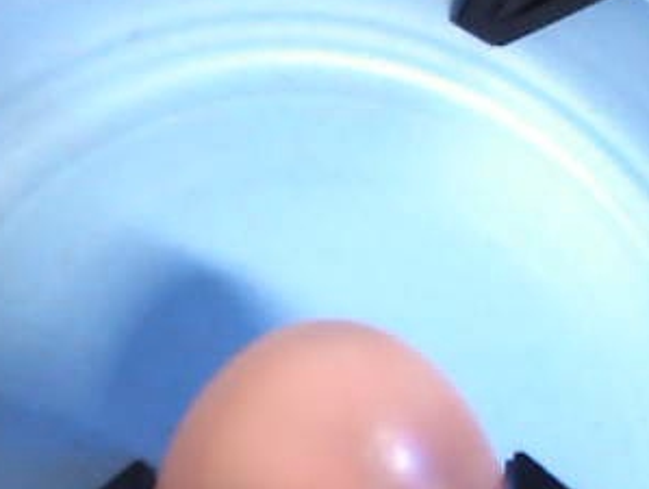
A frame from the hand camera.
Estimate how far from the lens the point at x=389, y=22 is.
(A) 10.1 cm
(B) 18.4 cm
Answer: (B)
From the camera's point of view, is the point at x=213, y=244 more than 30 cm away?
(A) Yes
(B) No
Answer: (B)
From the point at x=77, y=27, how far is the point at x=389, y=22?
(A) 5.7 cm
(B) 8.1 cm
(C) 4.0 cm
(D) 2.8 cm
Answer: (A)
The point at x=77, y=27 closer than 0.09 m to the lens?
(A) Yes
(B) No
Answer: (B)
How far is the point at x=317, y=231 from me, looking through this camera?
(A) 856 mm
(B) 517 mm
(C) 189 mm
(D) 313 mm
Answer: (C)
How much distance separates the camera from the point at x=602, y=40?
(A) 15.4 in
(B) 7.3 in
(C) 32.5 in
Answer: (B)
